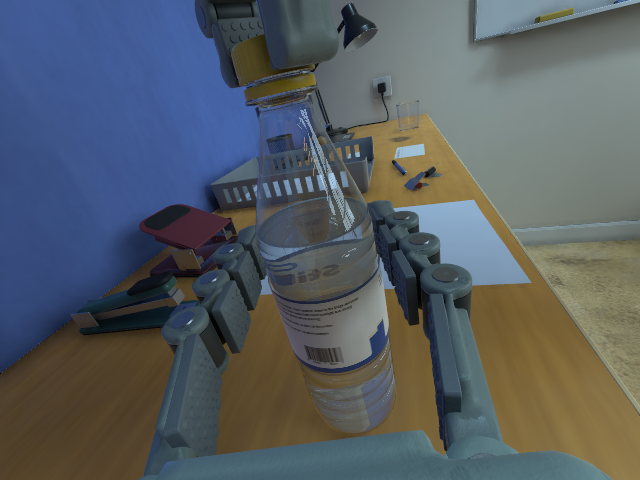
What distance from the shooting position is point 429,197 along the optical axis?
1.610ft

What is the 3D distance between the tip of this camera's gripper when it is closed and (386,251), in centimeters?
4.1

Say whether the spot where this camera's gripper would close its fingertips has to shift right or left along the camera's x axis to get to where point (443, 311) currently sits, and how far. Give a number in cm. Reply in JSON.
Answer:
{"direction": "right", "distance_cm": 3.4}

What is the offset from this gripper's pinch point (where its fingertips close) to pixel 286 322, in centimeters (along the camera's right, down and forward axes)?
(-1.6, 4.0, 0.2)

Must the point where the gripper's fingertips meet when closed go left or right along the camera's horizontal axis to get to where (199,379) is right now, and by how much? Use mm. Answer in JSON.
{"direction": "left", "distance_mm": 32}

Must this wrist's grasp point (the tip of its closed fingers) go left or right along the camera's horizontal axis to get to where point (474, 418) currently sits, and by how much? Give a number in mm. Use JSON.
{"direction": "right", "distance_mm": 33}

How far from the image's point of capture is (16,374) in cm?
30.6

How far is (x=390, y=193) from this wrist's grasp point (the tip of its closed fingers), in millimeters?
427

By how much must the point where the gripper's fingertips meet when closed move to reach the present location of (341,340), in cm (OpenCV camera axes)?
(1.2, 4.6, -0.7)

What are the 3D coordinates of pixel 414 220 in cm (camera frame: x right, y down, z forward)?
(4.1, -0.9, 12.7)

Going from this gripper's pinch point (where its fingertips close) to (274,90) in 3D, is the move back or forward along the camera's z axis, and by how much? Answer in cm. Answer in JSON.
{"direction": "back", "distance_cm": 4.2}

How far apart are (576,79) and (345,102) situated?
0.952m

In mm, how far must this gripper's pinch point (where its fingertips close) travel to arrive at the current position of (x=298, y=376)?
135

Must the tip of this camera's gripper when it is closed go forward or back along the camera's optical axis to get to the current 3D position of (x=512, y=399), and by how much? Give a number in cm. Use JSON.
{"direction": "forward", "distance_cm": 3.4}

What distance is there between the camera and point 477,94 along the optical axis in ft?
4.207

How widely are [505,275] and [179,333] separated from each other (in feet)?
0.973

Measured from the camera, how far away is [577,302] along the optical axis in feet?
3.791

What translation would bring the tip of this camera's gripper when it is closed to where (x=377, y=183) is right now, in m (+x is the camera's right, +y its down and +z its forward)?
(0.123, -0.123, 0.463)

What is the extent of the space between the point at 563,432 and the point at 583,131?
160.2 centimetres

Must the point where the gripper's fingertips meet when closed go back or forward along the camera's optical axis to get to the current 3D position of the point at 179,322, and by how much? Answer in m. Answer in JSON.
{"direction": "back", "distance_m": 0.054}
